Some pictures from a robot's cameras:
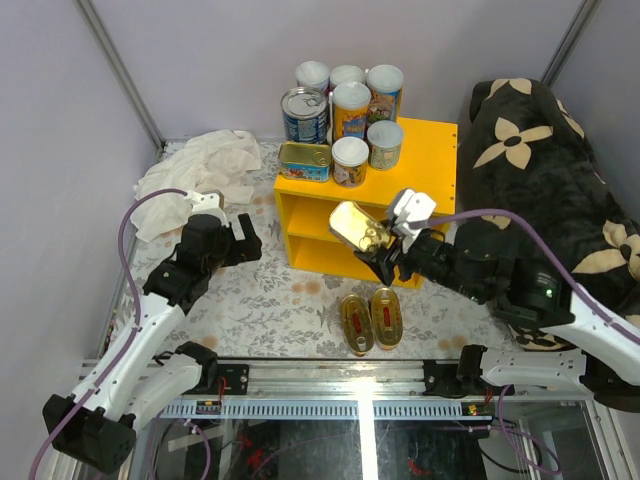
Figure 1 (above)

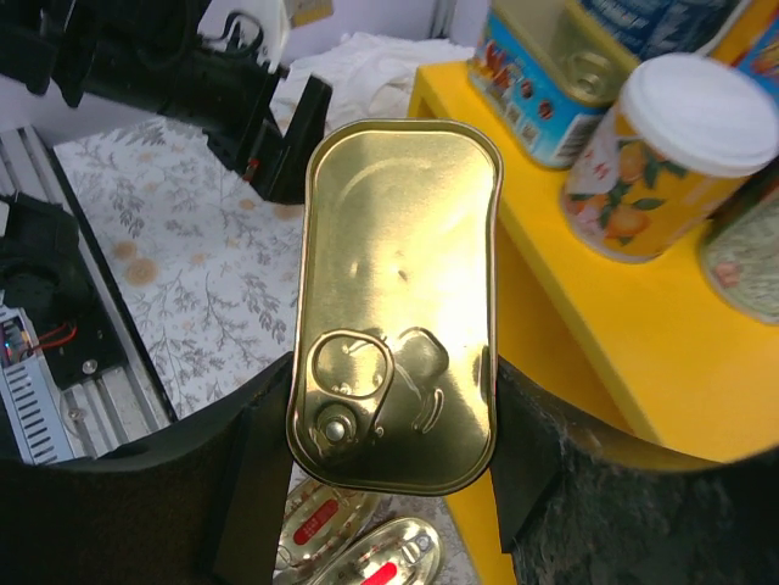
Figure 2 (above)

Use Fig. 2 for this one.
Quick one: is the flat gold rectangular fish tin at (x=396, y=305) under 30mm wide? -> No
